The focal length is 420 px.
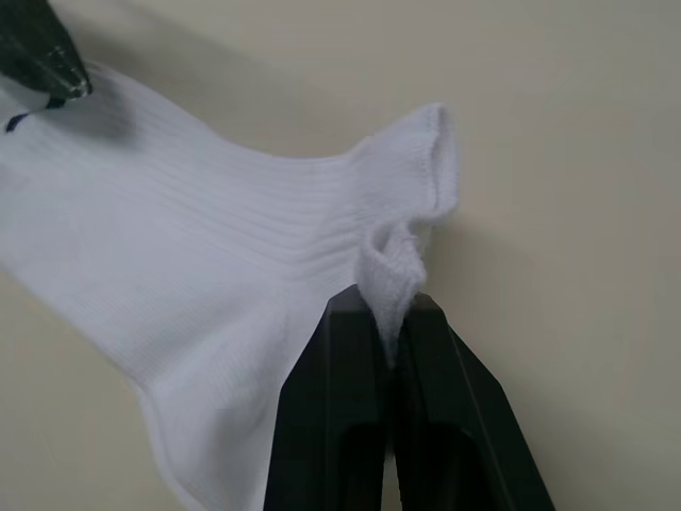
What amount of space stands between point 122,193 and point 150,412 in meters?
0.079

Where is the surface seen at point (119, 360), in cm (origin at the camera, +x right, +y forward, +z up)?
(-6.0, 11.3, -2.9)

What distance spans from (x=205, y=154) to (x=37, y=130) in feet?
0.229

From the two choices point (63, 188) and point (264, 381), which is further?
point (63, 188)

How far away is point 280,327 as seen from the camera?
0.107m

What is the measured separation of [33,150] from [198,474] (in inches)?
5.44

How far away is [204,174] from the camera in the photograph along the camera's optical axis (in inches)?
5.73

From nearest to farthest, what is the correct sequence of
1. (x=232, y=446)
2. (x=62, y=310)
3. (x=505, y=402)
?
1. (x=505, y=402)
2. (x=232, y=446)
3. (x=62, y=310)

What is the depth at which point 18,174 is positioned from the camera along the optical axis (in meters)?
0.153

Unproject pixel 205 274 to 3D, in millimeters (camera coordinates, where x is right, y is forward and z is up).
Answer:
(-39, 123, -6)

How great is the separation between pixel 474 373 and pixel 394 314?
1.5 cm

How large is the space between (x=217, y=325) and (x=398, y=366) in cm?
6.2

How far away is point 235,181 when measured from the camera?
0.141 metres

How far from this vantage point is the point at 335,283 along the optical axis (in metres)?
0.108

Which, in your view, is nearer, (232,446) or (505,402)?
(505,402)

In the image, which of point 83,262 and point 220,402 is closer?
point 220,402

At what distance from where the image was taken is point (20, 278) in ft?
0.458

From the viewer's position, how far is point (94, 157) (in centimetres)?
15.5

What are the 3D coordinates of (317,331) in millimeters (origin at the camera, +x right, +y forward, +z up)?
(-4, 69, -13)

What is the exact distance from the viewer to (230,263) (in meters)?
0.124

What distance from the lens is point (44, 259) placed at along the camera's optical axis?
0.135 metres

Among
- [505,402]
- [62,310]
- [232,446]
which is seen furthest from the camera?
[62,310]
